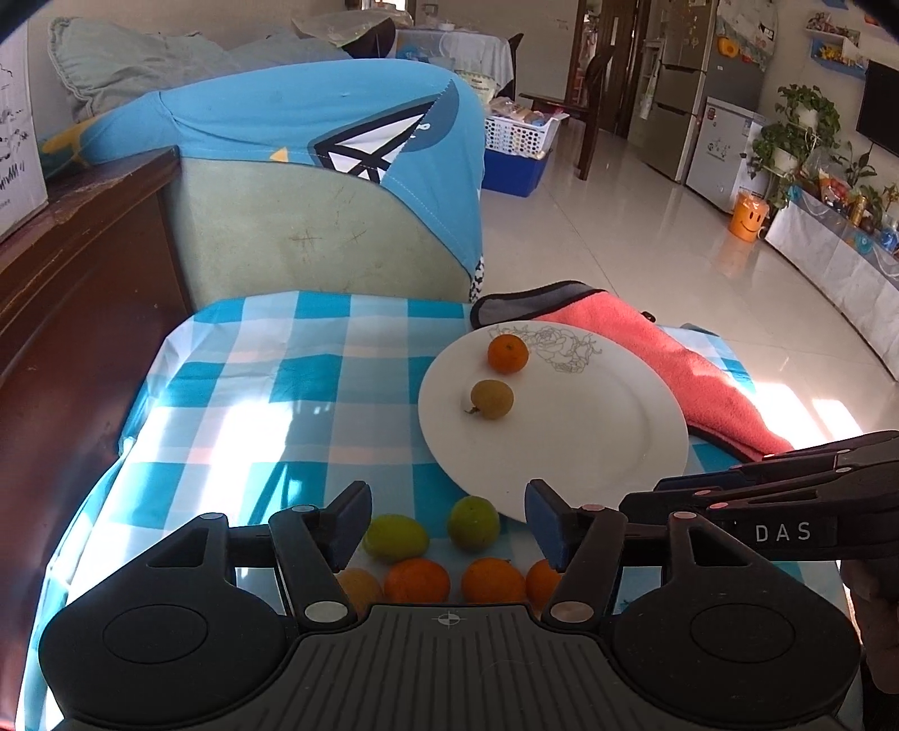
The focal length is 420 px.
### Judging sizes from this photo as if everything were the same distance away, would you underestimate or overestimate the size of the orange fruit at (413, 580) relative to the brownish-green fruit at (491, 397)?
overestimate

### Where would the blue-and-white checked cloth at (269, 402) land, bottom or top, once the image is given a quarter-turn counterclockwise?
bottom

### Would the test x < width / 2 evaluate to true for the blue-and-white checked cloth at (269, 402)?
yes

